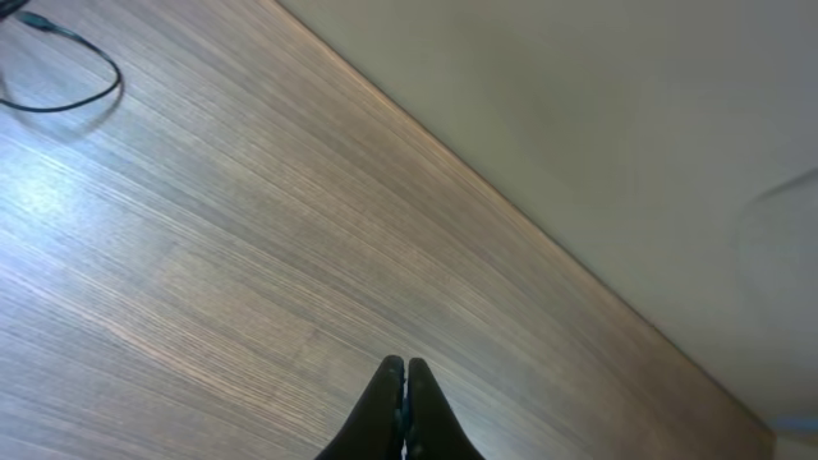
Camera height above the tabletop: 46.1 cm.
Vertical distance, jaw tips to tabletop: 37.2 cm.
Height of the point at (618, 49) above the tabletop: 26.0 cm.
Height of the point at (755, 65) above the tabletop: 32.5 cm.
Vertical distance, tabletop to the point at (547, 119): 15.5 cm.
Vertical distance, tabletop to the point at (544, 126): 14.6 cm.
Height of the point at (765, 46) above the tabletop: 33.6 cm.
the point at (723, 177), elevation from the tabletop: 25.5 cm.
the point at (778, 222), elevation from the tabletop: 26.6 cm.
